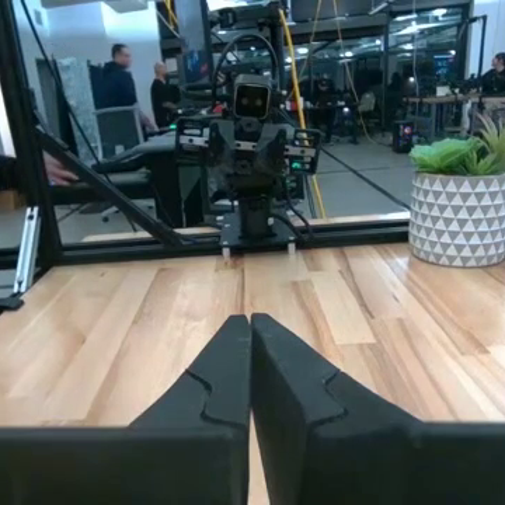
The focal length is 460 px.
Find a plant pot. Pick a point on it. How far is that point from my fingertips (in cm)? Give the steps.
Where the fingertips would meet: at (250, 333), depth ≈ 10.9 cm
Plant pot: at (460, 205), depth ≈ 59.3 cm
Forward = object depth - fingertip depth = 59.3 - 10.9 = 48.4 cm
Right of the fingertips ≈ 32.4 cm
Down from the fingertips ≈ -8.5 cm
Total distance = sqrt(forward^2 + right^2 + down^2) = sqrt(48.4^2 + 32.4^2 + (-8.5)^2) = 58.9 cm
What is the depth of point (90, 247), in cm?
83.1
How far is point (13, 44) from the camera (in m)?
0.685
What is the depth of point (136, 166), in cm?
135.3
